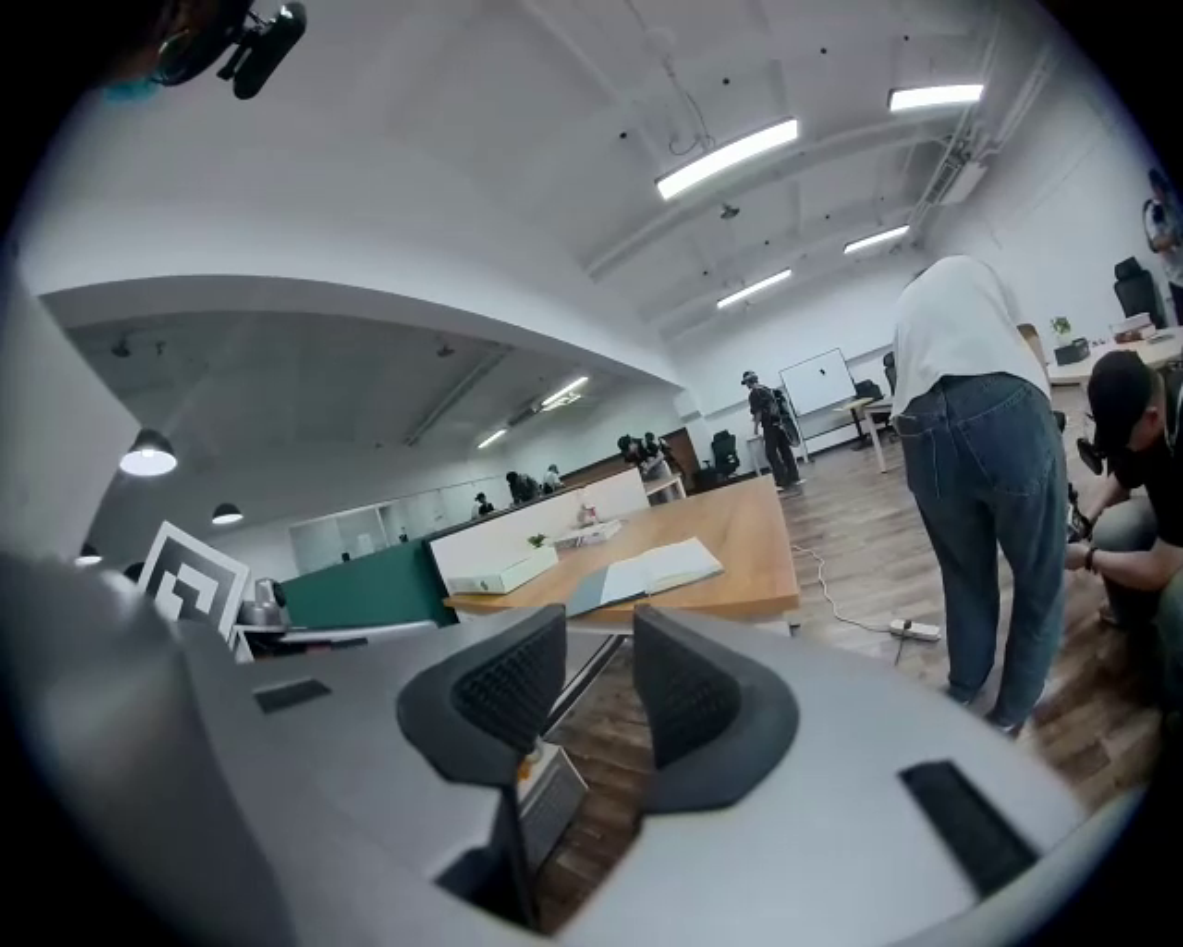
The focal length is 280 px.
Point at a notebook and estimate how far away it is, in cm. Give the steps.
Location: (668, 566)
Edge pixels: (570, 599), (709, 553)
Size in pixels = √((709 − 570)² + (599 − 553)²) = 146 px
Physical size ≈ 29.4 cm
Depth = focal length × physical size / size in pixels = 280 × 29.4 / 146 = 56.4 cm
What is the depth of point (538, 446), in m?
6.30
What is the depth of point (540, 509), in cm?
135.0
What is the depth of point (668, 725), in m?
0.07
